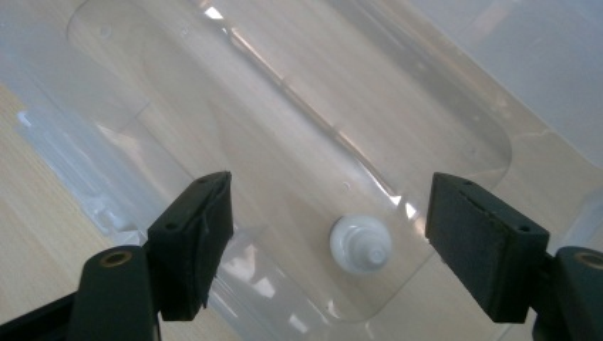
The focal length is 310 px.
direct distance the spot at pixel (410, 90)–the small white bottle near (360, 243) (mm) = 124
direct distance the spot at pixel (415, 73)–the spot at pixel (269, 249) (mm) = 163
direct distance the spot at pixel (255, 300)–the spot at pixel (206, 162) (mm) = 99
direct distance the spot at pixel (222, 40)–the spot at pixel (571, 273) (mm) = 232
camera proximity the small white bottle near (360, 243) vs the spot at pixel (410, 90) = small white bottle near (360, 243)
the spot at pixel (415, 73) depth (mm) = 223
